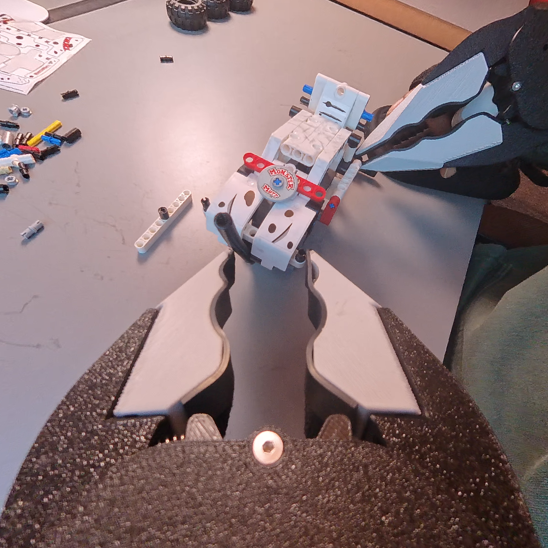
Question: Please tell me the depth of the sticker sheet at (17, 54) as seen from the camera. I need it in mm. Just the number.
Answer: 305

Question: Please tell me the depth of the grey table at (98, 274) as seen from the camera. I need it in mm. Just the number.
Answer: 198

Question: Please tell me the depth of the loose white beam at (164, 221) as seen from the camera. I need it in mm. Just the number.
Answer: 220

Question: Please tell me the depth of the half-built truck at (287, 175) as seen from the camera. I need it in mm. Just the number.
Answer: 156

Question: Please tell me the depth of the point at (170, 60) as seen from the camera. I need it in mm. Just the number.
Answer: 350

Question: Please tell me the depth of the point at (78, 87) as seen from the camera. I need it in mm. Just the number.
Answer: 300

